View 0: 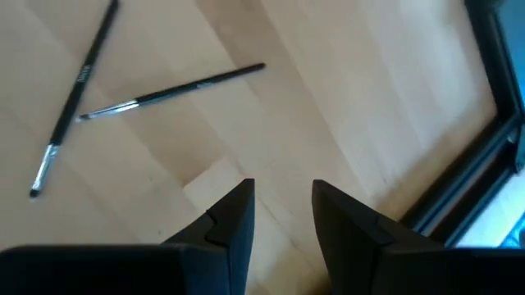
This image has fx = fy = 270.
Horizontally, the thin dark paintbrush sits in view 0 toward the left.
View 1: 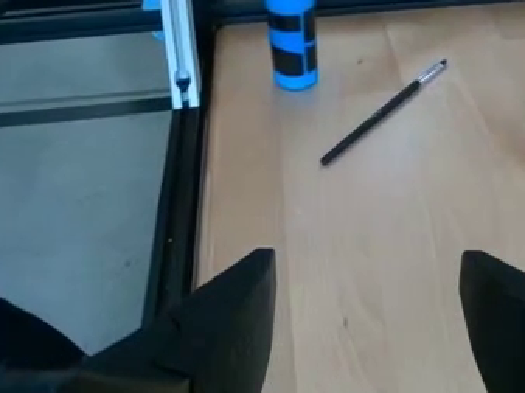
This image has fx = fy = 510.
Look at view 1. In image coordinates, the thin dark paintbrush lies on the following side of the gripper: right.
